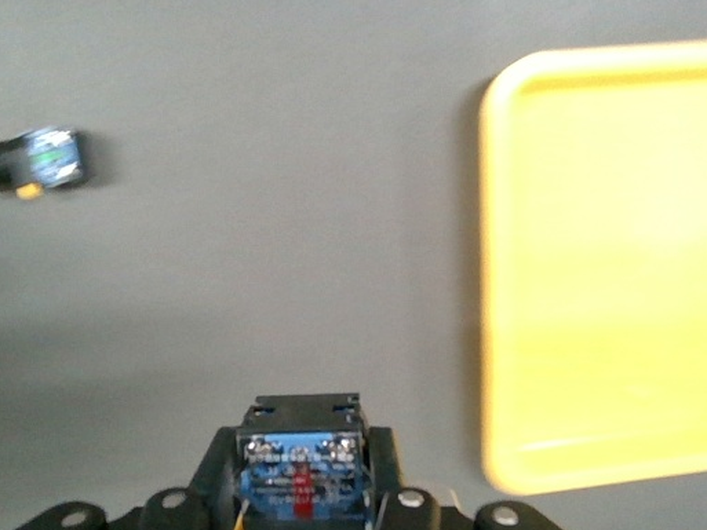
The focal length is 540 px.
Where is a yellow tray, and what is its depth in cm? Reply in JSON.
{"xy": [623, 154], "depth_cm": 39.5}
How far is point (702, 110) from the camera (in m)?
0.393
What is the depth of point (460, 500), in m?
0.456
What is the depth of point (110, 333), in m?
0.399
